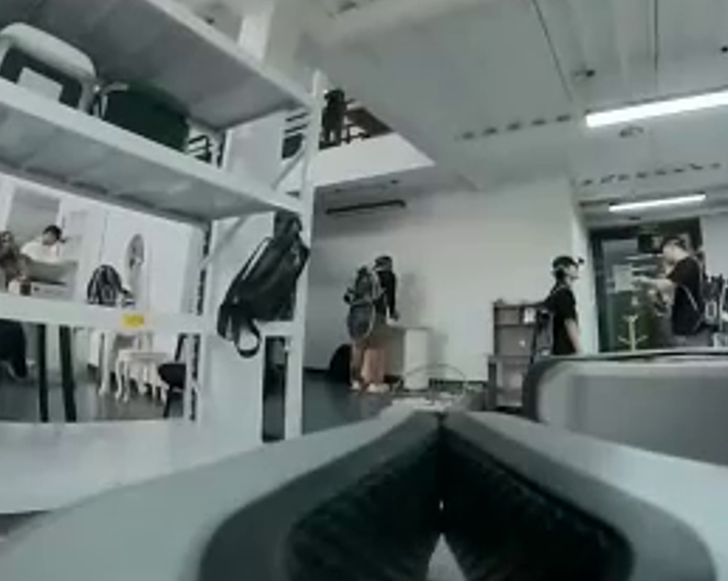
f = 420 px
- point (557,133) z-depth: 3893 mm
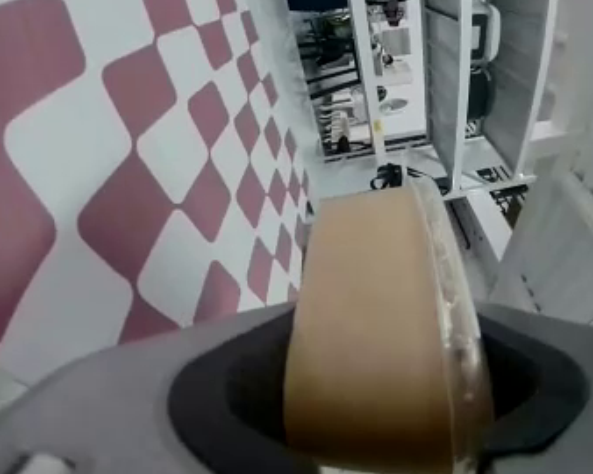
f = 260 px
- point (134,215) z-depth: 223 mm
